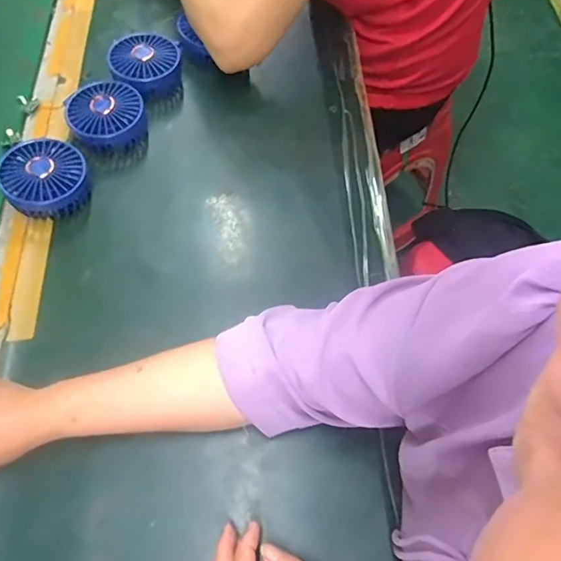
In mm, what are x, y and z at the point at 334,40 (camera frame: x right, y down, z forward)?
(76, -337, 680)

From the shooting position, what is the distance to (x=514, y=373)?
244mm

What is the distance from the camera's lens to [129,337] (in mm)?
518

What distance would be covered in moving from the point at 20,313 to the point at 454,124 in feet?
2.862

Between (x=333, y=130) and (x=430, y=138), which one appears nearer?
(x=333, y=130)

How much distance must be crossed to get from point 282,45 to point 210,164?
8.73 inches

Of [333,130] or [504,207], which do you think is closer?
[333,130]

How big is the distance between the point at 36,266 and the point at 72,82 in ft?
0.872

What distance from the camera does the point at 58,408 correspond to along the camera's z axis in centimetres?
40.4

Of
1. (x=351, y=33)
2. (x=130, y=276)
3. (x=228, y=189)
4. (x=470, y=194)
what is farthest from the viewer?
(x=470, y=194)

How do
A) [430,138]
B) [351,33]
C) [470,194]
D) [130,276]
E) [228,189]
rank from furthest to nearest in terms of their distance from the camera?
[470,194]
[430,138]
[351,33]
[228,189]
[130,276]

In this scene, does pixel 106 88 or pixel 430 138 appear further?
pixel 430 138

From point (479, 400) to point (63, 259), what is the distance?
0.435 metres

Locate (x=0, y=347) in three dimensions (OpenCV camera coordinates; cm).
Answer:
(-26.7, 6.3, 47.8)

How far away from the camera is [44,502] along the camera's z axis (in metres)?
0.414

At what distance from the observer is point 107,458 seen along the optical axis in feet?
1.419

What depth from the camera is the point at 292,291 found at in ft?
1.786

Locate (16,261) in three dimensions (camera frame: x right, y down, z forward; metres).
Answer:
(-0.276, -0.020, 0.522)

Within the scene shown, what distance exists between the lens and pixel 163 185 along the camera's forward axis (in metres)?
0.585

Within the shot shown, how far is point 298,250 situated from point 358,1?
1.271 feet

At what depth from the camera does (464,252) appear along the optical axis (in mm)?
804

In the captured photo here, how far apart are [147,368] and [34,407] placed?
91mm

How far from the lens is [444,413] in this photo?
0.288m
